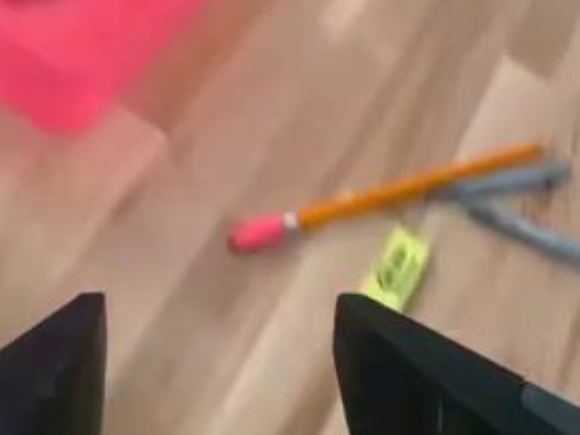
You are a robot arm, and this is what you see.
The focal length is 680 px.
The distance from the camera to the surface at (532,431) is 2.7 in.
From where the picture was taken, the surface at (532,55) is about 17.3 in away.
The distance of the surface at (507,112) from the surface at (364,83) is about 3.4 in.
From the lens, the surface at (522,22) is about 17.7 in away.
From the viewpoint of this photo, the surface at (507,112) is 16.3 in away.
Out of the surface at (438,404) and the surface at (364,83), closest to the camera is the surface at (438,404).
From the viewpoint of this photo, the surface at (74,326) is 3.4 in away.
